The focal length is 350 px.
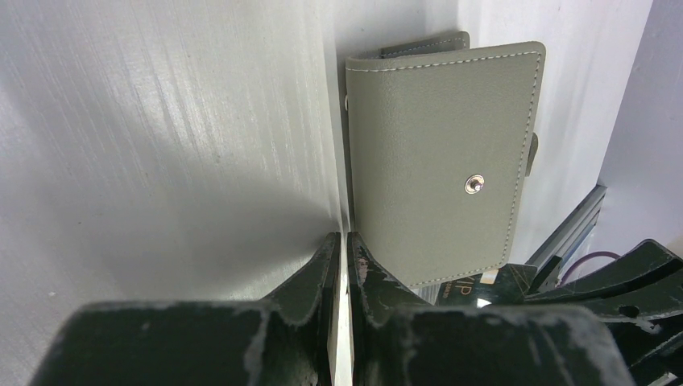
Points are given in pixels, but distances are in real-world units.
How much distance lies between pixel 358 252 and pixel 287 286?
31mm

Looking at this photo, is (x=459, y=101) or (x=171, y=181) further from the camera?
(x=459, y=101)

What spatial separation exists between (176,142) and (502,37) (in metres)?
0.18

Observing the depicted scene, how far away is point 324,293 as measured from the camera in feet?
0.27

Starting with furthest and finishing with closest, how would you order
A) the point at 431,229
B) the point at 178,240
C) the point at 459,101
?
the point at 431,229
the point at 459,101
the point at 178,240

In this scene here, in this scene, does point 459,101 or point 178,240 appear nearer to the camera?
point 178,240

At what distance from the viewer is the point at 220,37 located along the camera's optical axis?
0.09 meters

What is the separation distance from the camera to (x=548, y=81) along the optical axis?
25.8 centimetres

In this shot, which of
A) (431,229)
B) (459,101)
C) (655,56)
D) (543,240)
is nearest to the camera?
(459,101)

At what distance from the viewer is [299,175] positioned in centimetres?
12.5

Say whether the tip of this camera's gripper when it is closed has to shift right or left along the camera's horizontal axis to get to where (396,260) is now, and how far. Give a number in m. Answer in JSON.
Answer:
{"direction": "right", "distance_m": 0.024}

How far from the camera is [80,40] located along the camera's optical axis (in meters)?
0.07

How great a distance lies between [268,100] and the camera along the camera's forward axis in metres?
0.11

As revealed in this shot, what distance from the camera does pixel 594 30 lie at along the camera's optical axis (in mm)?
294

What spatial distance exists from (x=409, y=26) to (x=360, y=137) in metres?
0.05

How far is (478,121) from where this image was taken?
0.429 feet

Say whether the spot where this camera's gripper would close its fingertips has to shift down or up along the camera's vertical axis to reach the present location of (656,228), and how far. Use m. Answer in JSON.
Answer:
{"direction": "down", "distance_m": 0.037}

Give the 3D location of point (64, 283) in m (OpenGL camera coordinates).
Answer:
(-0.071, -0.022, -0.086)

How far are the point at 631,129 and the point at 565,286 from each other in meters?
0.45

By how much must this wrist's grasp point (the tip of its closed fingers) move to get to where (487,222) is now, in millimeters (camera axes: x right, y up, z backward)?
(66, 6, -8)

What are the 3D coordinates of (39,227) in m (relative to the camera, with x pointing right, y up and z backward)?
(-0.071, -0.008, -0.079)

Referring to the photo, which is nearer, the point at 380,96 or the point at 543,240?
the point at 380,96

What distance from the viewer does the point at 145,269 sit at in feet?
0.33

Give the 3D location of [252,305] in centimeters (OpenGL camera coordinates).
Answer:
(-0.9, -1.1, -3.4)

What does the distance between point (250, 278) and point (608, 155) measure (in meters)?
0.64

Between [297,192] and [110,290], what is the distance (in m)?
0.06

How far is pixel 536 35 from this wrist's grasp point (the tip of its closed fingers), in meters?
0.18
